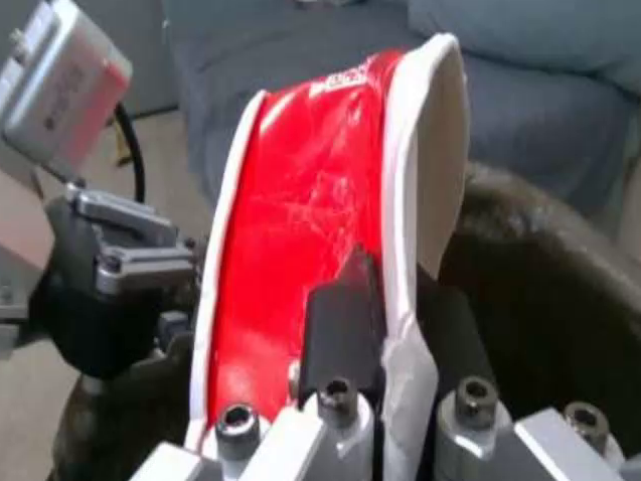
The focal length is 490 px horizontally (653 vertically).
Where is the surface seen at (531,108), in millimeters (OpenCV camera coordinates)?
(338, -159, 784)

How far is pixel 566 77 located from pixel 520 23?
112 millimetres

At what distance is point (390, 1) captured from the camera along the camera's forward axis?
1473 mm

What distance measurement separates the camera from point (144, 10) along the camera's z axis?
1.889 m

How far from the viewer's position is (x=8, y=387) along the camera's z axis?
0.893 metres

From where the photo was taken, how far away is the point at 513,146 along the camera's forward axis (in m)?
0.759

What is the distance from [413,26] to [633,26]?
20.16 inches

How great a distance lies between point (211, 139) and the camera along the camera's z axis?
31.20 inches

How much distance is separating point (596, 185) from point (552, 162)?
0.401 feet

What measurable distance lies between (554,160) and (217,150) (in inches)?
21.31

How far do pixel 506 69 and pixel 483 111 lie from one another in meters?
0.183

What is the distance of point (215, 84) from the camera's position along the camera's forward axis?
1030mm

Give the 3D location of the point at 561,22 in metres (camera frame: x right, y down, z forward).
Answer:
(0.407, -0.277, 0.832)

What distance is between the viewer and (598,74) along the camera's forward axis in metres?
0.828

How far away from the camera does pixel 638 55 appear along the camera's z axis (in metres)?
0.776

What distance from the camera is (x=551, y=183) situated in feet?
2.622

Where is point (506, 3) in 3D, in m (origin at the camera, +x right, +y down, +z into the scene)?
(0.344, -0.328, 0.913)
